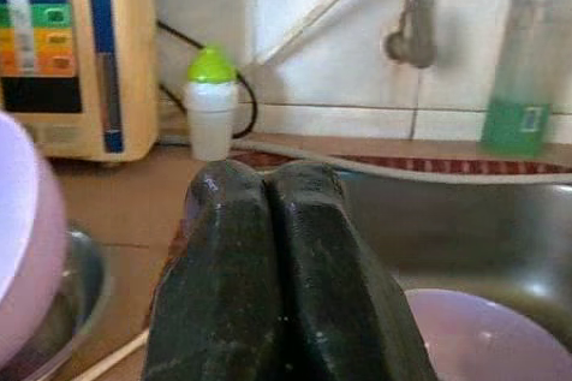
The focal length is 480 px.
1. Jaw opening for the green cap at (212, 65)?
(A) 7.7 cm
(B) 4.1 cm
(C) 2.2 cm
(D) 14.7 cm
(B) 4.1 cm
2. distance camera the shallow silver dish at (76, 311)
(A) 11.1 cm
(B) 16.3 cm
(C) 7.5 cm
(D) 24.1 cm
(D) 24.1 cm
